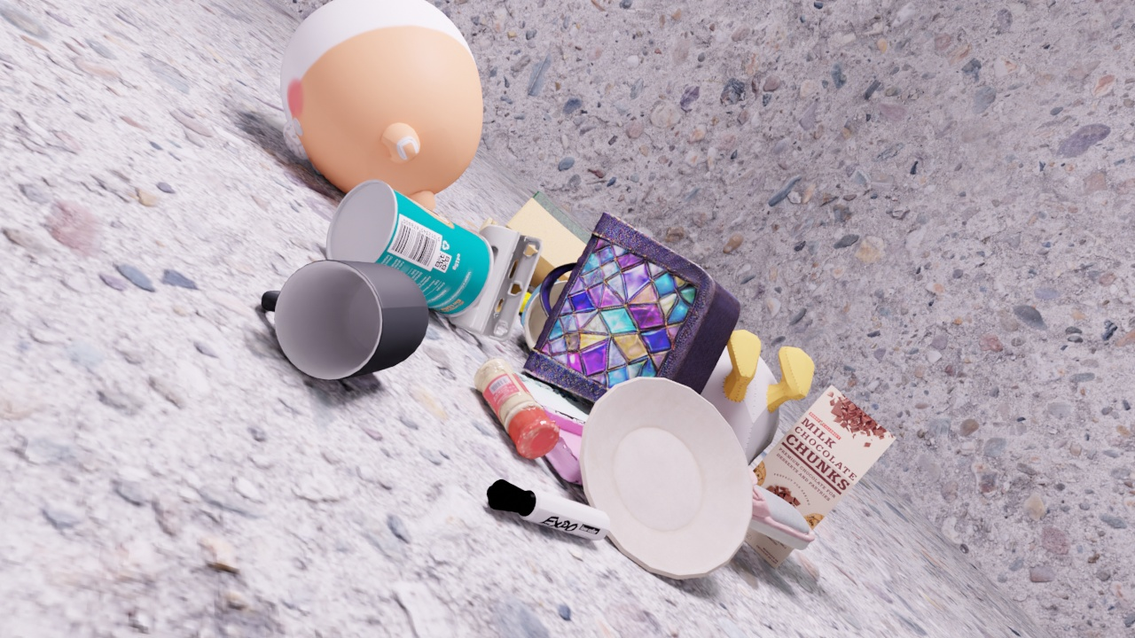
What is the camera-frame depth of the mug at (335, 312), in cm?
61.6
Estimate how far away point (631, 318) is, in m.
0.874
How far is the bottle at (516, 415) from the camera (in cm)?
75.3
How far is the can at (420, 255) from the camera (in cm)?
84.9
